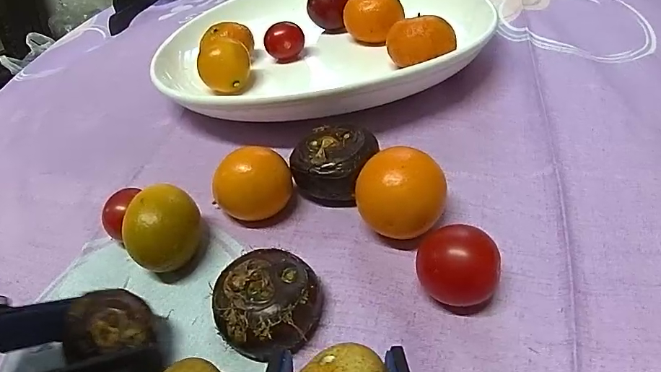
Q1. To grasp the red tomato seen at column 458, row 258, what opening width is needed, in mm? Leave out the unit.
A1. 30

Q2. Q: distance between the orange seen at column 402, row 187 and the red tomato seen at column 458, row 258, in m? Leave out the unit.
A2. 0.037

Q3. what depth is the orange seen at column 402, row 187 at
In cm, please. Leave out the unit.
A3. 16.8

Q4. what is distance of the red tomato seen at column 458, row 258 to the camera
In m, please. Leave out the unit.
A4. 0.148

